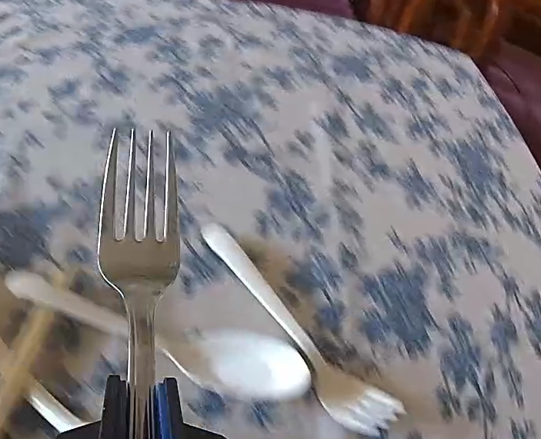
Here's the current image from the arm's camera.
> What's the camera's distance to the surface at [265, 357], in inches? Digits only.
9.0
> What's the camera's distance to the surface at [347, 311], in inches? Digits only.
10.2
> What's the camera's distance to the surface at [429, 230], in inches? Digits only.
12.8
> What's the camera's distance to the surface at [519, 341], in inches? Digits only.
10.7
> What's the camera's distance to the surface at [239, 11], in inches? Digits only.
22.1
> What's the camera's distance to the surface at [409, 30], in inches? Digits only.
26.9
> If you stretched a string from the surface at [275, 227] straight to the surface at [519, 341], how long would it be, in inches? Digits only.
7.0
